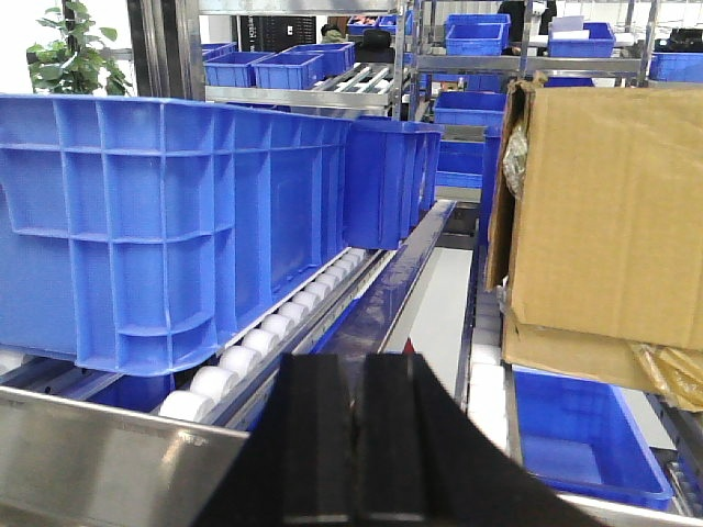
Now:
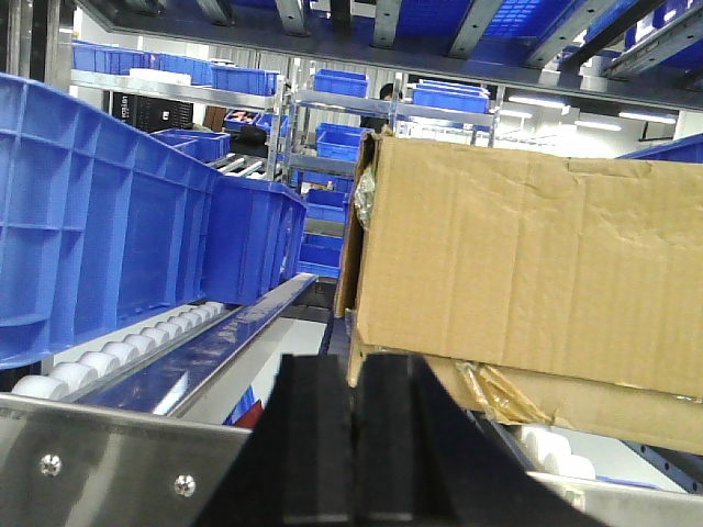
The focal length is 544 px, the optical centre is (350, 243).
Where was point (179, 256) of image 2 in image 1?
[320, 216]
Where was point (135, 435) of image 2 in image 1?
hidden
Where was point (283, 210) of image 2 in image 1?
[418, 146]
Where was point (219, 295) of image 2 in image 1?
[360, 243]
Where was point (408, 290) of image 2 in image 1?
[570, 266]
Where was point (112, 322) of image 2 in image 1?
[268, 297]
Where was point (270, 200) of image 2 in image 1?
[404, 140]
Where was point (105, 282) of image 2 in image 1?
[258, 264]
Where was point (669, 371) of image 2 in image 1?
out of view
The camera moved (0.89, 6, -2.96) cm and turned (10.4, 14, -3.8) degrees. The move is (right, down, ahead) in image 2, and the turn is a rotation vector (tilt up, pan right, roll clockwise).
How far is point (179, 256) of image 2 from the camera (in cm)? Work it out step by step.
Match in image 1: (320, 216)
Lens distortion: small
Without the rotation = (320, 216) rotated by (-10.4, -14, 3.8) degrees = (180, 310)
Shift in y = 310 - 256 = 54 px
Pixels from centre = 310 - 243 = 67 px
Depth = (focal length * move down - pixels from centre * move ahead) / shift = (544 * 6 - 67 * (-2.96)) / 54 = (3264 - (-198.32)) / 54 = 3462.32 / 54 = 64.1 cm
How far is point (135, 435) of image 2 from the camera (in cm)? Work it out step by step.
Match in image 1: hidden, so can't triangulate
Depth by eye ≈ 26.6 cm
